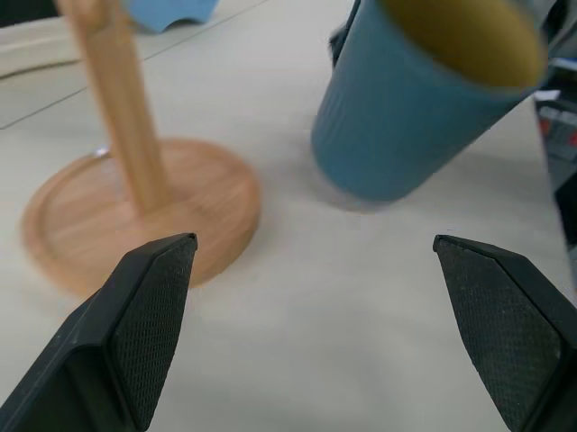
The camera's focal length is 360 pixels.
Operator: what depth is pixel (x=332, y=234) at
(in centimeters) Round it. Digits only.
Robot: 21
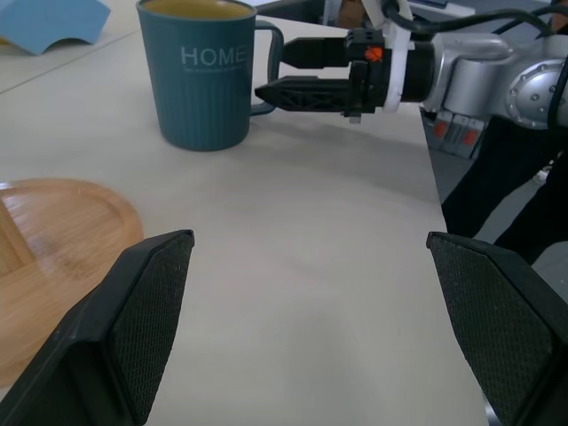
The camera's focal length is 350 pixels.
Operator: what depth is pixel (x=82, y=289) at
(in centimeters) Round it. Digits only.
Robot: 17
